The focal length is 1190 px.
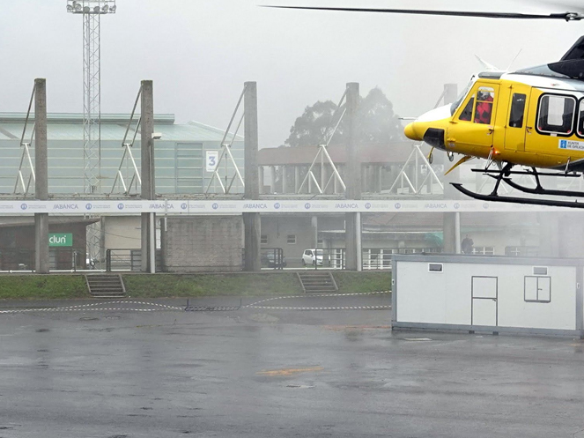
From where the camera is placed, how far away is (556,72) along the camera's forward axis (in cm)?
1442

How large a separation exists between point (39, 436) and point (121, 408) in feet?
10.9

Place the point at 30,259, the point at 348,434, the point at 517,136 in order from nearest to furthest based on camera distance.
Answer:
the point at 517,136, the point at 348,434, the point at 30,259

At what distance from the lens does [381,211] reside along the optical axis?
68.0m

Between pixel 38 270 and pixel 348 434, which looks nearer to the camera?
pixel 348 434

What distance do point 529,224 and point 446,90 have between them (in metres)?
23.6

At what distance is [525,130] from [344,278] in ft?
171

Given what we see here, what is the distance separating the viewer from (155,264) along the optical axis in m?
71.0

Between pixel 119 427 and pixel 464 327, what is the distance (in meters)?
21.4

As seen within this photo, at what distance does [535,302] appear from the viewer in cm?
4015

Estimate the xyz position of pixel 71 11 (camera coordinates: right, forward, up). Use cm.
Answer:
(-1375, 7537, 1293)

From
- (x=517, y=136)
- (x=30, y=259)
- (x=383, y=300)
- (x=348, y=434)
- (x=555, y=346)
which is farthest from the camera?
(x=30, y=259)

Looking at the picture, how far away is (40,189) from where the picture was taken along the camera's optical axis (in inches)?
2638

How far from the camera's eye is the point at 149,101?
7017 centimetres

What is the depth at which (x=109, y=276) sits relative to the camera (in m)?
63.9

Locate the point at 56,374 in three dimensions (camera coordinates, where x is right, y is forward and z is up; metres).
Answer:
(-5.97, 30.00, -3.96)

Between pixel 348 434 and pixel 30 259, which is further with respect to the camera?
pixel 30 259

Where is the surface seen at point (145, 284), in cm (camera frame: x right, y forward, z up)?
(-777, 6312, -348)

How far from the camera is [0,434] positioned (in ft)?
71.3

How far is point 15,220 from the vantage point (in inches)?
3107

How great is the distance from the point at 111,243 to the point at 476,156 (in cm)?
6670

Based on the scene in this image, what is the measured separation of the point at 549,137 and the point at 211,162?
204ft

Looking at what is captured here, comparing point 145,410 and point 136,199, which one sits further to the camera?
point 136,199
